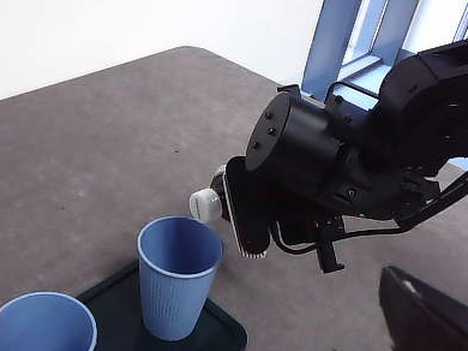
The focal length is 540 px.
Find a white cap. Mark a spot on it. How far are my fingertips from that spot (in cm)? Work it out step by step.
Where the fingertips would meet: at (183, 285), depth ≈ 12.3 cm
White cap: at (207, 208), depth ≈ 53.3 cm
Ahead = object depth − fingertip depth = 53.3 − 12.3 = 41.0 cm
Right of the fingertips ≈ 2.6 cm
Down from the fingertips ≈ 2.3 cm
Total distance = √(ahead² + right² + down²) = √(41.0² + 2.6² + 2.3²) = 41.1 cm
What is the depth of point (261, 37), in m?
1.534
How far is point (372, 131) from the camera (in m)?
0.391
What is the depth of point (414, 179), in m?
0.403
